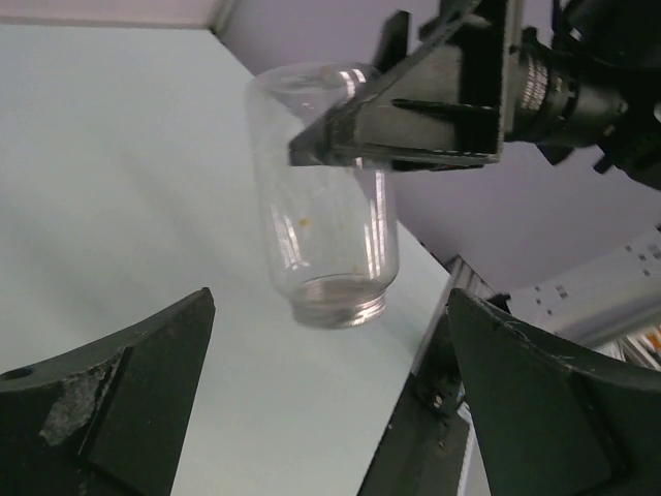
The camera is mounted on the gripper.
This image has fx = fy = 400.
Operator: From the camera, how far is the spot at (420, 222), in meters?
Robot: 0.880 m
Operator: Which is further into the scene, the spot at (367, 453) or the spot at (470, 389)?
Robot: the spot at (367, 453)
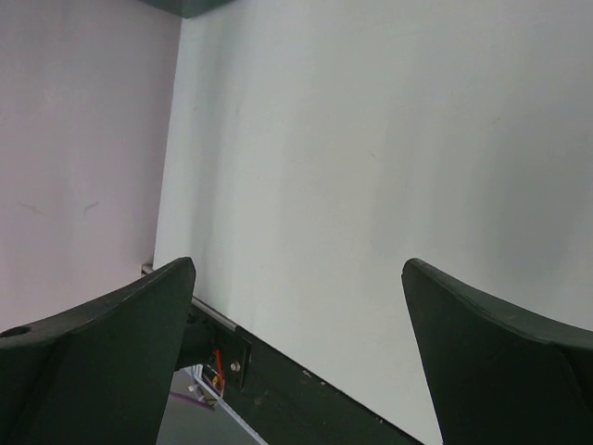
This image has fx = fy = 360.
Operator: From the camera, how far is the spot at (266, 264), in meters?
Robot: 0.486 m
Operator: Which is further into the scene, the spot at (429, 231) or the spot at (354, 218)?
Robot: the spot at (354, 218)
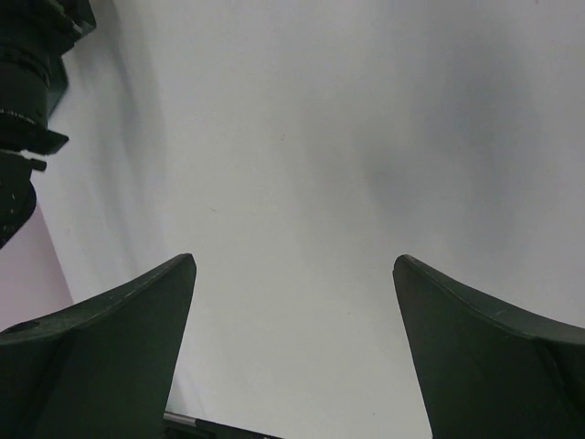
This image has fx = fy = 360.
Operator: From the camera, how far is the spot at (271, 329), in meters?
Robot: 0.350 m
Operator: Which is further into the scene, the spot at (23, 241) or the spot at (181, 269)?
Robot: the spot at (23, 241)
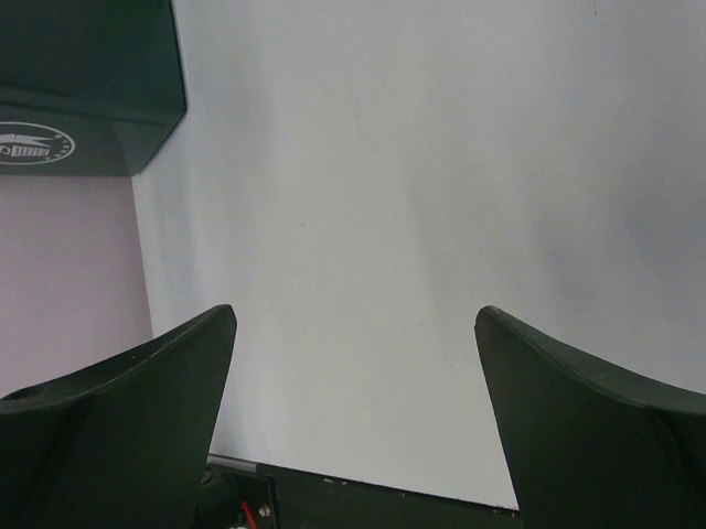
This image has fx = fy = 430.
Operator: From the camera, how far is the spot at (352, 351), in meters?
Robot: 0.393 m
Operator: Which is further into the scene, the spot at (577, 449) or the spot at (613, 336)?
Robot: the spot at (613, 336)
